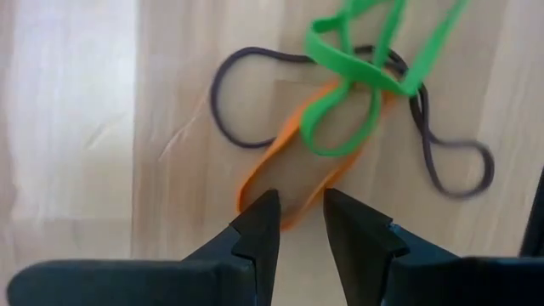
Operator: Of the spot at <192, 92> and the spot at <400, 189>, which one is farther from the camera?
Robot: The spot at <400, 189>.
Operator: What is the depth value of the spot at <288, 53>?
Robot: 9.6 cm.
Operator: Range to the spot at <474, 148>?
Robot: 12.0 cm.
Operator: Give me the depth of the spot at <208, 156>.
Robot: 9.8 cm.
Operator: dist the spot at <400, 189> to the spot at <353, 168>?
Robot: 2.5 cm.
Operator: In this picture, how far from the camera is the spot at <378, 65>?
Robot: 10.0 cm.
